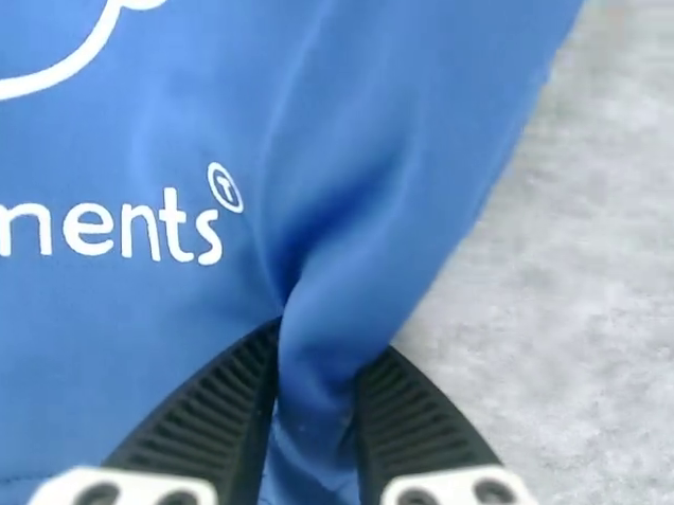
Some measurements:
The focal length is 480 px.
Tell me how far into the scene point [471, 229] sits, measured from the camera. The photo places point [471, 229] at a depth of 0.15 m.
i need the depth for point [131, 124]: Point [131, 124] lies at roughly 0.13 m from the camera.
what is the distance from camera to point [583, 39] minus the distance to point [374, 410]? The front-to-back separation from point [374, 410] back to point [583, 39] is 0.04 m.
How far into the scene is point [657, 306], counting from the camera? The estimated depth of point [657, 306] from the camera is 0.16 m.
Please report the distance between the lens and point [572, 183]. The distance between the camera and point [572, 183] comes out to 0.15 m.
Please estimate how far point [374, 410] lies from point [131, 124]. Straight-line distance, point [374, 410] to point [131, 124]: 0.09 m.
